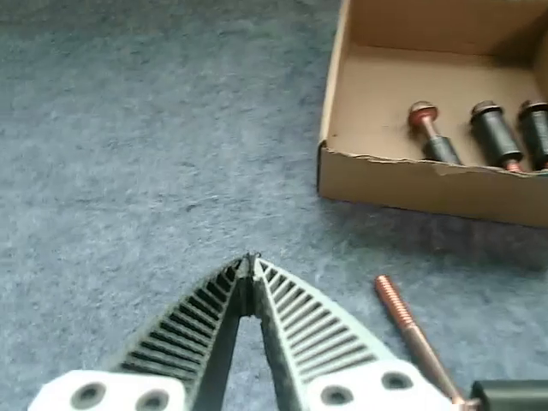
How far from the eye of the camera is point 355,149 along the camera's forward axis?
254 mm

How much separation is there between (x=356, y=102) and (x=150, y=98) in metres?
0.157

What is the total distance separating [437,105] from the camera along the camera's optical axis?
0.270 meters

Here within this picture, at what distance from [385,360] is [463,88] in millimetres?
254

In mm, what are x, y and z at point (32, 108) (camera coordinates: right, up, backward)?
(-190, 76, -304)

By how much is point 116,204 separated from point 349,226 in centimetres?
14.8

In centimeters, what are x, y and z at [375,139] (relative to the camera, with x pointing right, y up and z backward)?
(6.8, 4.3, -25.8)

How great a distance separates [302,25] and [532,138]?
0.201m

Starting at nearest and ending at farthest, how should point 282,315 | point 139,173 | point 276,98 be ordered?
point 282,315 → point 139,173 → point 276,98

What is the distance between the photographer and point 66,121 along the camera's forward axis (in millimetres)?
294

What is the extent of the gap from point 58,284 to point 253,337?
0.117 m

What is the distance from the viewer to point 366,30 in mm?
299

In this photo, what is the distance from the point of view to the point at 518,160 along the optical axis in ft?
0.753

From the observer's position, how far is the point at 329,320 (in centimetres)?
9.7

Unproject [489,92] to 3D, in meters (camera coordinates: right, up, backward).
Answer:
(0.152, 0.079, -0.273)

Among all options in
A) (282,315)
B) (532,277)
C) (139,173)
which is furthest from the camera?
(139,173)

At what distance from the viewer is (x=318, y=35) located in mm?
327

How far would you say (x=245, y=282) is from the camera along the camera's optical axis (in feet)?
0.398

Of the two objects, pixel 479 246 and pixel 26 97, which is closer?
pixel 479 246

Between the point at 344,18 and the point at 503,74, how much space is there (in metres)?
0.129

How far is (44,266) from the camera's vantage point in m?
0.229

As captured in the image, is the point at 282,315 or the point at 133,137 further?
the point at 133,137

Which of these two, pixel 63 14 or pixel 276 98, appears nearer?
pixel 276 98
